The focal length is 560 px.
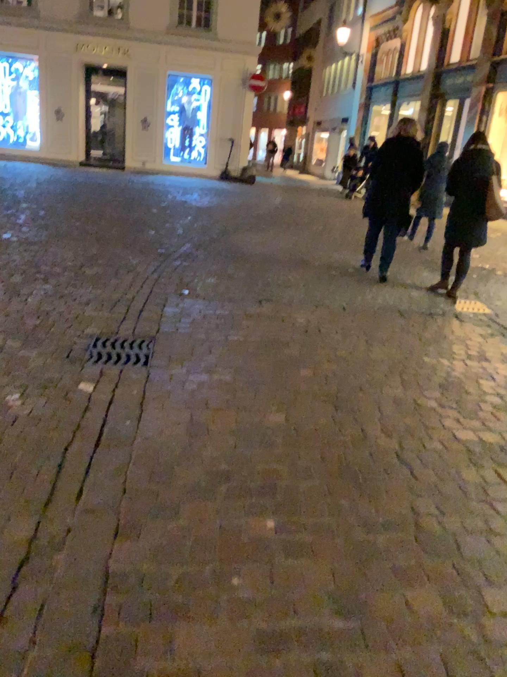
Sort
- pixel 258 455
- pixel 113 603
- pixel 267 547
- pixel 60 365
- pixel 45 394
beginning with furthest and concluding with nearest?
pixel 60 365 → pixel 45 394 → pixel 258 455 → pixel 267 547 → pixel 113 603

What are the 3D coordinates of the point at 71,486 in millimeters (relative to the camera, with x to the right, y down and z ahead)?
(-689, 590, 2117)

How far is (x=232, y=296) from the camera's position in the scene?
478cm

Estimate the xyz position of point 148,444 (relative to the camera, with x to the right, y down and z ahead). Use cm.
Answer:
(-46, 50, 245)

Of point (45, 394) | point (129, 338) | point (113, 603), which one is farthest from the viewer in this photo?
point (129, 338)

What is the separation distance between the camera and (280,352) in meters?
3.64

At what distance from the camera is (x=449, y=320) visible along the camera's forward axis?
473 cm

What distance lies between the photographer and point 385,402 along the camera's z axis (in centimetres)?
304

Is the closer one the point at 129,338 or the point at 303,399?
the point at 303,399

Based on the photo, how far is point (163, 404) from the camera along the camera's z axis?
2.83 meters

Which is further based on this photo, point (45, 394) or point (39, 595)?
point (45, 394)

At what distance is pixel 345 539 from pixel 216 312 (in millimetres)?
2643

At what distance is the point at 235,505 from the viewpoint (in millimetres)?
2074

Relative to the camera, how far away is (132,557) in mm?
1785

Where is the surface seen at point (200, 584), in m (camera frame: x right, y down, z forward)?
(-0.16, 0.77, 1.69)

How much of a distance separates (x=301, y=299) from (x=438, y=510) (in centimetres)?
292

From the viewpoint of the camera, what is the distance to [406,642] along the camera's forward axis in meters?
1.54

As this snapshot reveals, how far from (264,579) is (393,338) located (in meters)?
2.67

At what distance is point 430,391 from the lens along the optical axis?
10.6 ft

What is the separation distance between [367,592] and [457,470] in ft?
2.99

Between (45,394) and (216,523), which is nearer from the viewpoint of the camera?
(216,523)

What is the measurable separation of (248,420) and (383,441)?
0.65m

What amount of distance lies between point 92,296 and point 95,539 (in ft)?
9.53
